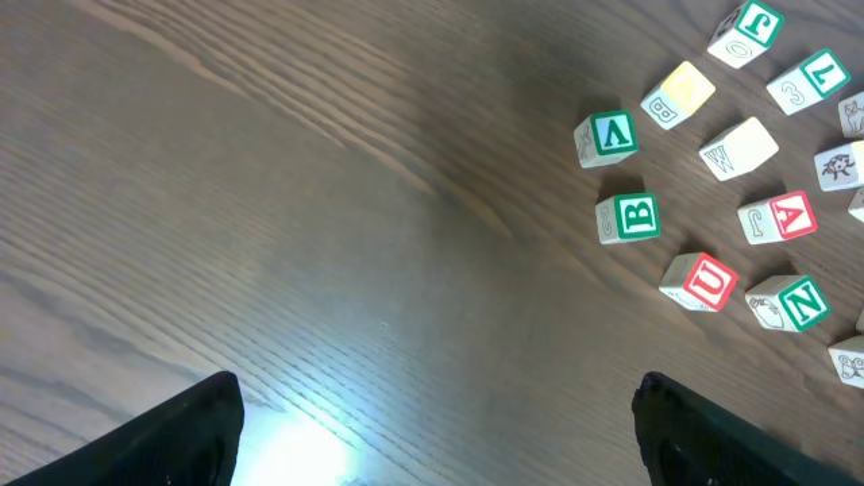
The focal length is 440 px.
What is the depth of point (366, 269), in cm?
31.2
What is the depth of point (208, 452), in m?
0.084
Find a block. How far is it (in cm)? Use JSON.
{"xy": [685, 89], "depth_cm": 30.7}
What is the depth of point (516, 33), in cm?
33.8
